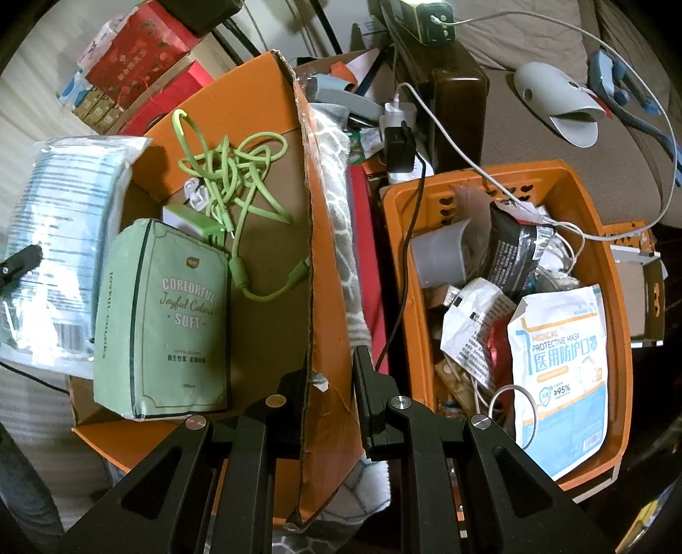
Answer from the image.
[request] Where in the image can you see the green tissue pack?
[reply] <162, 315>
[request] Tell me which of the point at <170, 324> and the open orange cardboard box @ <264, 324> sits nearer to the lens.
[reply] The point at <170, 324>
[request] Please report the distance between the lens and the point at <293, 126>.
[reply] About 22.8 cm
